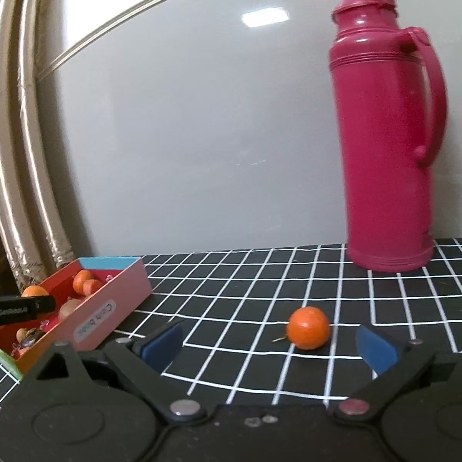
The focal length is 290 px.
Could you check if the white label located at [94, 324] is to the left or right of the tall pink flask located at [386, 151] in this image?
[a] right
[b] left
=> b
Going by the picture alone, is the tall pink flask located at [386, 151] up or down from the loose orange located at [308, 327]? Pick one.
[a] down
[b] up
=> b
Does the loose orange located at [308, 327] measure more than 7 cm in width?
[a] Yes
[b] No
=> b
